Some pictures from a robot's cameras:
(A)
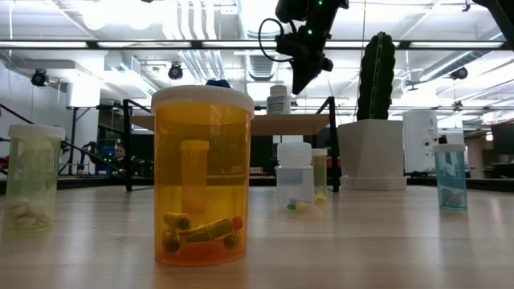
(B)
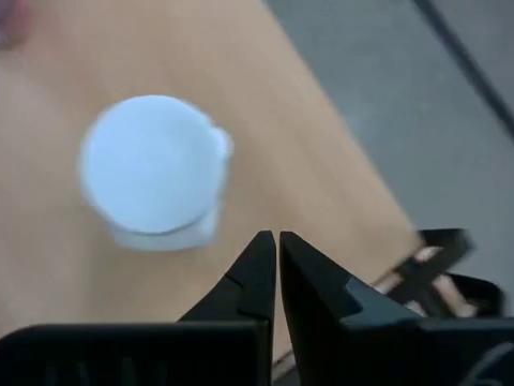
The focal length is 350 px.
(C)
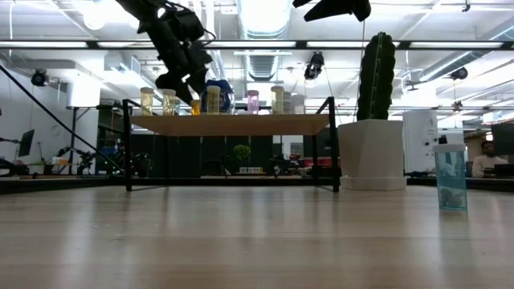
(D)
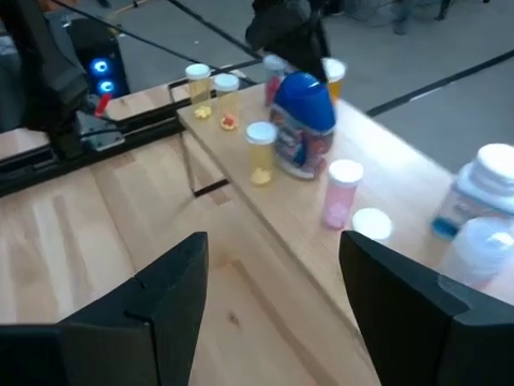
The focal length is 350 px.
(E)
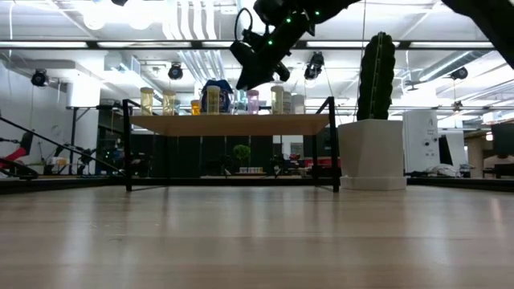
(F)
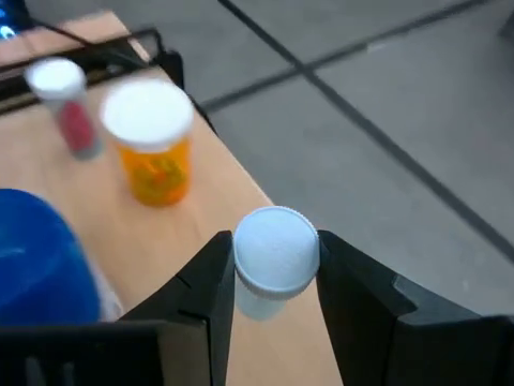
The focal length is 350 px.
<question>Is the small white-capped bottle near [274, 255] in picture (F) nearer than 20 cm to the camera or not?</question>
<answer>yep</answer>
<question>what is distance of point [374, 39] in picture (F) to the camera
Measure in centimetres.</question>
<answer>213.5 cm</answer>
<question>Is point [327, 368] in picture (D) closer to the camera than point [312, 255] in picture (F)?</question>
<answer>nope</answer>
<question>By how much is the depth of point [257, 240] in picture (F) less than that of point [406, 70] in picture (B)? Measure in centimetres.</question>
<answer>120.9 cm</answer>
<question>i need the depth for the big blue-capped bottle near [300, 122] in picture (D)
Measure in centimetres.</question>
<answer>30.7 cm</answer>
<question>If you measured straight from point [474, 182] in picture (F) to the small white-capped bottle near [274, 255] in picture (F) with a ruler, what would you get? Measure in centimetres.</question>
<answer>175.3 cm</answer>
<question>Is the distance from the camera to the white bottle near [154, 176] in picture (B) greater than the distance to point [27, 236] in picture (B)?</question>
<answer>nope</answer>
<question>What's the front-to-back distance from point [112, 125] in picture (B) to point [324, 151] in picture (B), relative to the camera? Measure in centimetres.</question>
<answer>9.9 cm</answer>
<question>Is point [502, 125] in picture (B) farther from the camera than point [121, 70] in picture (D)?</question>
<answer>nope</answer>
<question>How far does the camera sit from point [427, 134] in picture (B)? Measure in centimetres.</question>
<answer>129.2 cm</answer>
